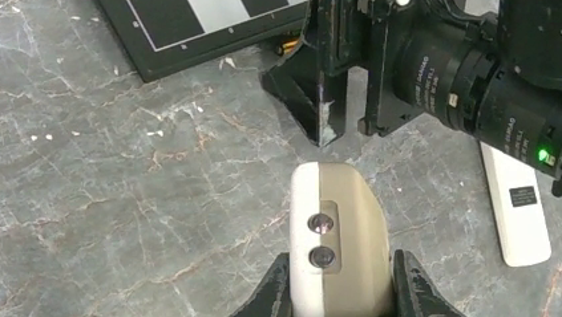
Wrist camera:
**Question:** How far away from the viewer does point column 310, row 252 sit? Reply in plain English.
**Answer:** About 4.5 inches from the camera.

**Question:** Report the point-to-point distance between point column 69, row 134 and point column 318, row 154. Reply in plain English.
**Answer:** It comes to 6.4 inches.

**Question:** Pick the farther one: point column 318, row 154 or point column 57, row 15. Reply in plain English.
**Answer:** I think point column 318, row 154.

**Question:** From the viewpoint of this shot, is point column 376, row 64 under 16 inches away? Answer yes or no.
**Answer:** yes

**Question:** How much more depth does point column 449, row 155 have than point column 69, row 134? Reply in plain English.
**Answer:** My estimate is 5.7 inches.

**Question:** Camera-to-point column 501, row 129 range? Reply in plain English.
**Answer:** I'd estimate 10.8 inches.

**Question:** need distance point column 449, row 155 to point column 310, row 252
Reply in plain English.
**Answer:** The distance is about 15.3 inches.

